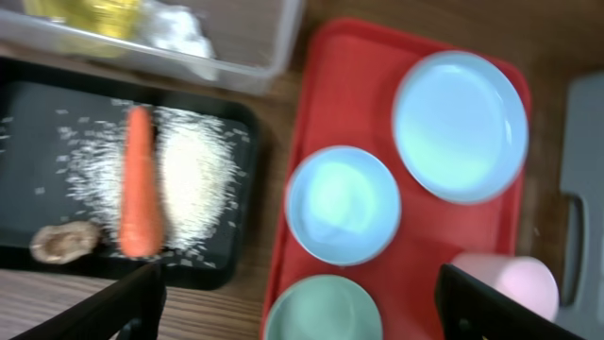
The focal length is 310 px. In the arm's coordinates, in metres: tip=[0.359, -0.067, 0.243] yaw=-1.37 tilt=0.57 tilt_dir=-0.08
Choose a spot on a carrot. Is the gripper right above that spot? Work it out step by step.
Carrot: pixel (142, 228)
Spot straight below the gripper: (261, 220)
Offset right in the picture ≈ -0.112 m
Offset up in the picture ≈ -0.004 m
Picture right, in the arm's axes = (cos(yaw), sin(yaw)) = (cos(-1.37), sin(-1.37)) = (0.199, -0.980)
Picture up, in the arm's axes = (-sin(yaw), cos(yaw)) = (0.980, 0.199)
Move = offset right × picture right + offset up × picture up = -0.112 × (0.199, -0.980) + (-0.004) × (0.980, 0.199) = (-0.026, 0.109) m
Goal = tip + move = (0.359, -0.067) + (-0.026, 0.109) = (0.333, 0.042) m
Distance to move = √((-0.026)² + 0.109²) = 0.112 m
Lined up (within 0.02 m)? 0.112 ≥ 0.02, so no
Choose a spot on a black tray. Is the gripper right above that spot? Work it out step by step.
Black tray: pixel (41, 89)
Spot straight below the gripper: (261, 220)
Offset right in the picture ≈ -0.229 m
Offset up in the picture ≈ 0.134 m
Picture right, in the arm's axes = (cos(yaw), sin(yaw)) = (cos(-1.37), sin(-1.37)) = (0.199, -0.980)
Picture up, in the arm's axes = (-sin(yaw), cos(yaw)) = (0.980, 0.199)
Move = offset right × picture right + offset up × picture up = -0.229 × (0.199, -0.980) + 0.134 × (0.980, 0.199) = (0.086, 0.251) m
Goal = tip + move = (0.359, -0.067) + (0.086, 0.251) = (0.445, 0.184) m
Distance to move = √(0.086² + 0.251²) = 0.265 m
Lined up (within 0.02 m)? 0.265 ≥ 0.02, so no
